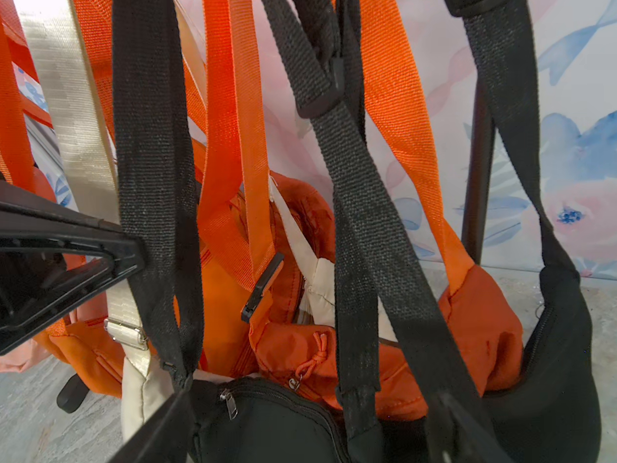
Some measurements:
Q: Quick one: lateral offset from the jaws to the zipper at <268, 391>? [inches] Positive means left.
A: 1.9
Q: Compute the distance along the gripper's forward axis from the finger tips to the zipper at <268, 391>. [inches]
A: 6.2
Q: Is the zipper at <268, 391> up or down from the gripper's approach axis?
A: down
